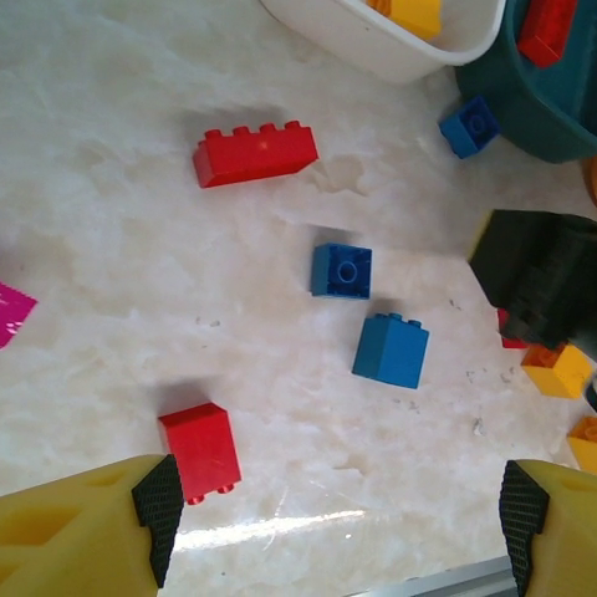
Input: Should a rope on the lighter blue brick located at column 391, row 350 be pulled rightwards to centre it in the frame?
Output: no
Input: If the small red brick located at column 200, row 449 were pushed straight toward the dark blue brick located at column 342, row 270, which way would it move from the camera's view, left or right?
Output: right
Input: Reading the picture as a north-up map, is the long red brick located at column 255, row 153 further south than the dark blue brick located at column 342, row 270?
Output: no
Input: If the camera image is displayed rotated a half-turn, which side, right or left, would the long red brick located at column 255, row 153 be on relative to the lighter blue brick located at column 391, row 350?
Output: right
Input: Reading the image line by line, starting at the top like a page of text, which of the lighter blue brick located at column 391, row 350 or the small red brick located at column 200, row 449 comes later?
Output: the small red brick
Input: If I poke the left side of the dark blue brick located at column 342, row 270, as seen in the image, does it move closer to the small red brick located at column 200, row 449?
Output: no
